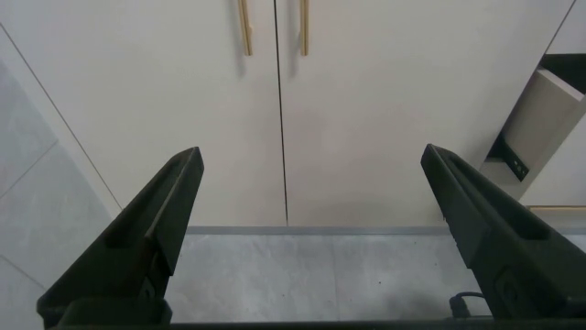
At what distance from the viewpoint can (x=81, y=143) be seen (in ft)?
1.757

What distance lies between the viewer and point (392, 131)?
0.508 metres

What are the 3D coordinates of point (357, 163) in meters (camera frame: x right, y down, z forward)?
(0.119, -0.008, 0.556)

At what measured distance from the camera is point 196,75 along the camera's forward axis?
0.443 metres

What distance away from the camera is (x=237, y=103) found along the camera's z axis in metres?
0.473

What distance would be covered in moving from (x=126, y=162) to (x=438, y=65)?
0.557 meters

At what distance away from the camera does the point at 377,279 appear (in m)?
0.740

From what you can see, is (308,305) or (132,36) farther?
(308,305)

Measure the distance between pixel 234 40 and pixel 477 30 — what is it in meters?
0.328

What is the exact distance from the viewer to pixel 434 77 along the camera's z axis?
444mm

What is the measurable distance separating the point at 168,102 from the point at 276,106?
6.76 inches

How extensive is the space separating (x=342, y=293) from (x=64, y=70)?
699mm

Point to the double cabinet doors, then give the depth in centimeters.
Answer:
[274,101], 47.0 centimeters

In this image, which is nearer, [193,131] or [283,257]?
[193,131]

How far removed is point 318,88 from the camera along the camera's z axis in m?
0.456

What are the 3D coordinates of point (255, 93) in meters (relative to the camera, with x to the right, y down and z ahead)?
(-0.058, -0.113, 0.462)

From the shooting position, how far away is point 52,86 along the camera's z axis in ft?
1.512

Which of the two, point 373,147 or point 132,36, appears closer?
point 132,36
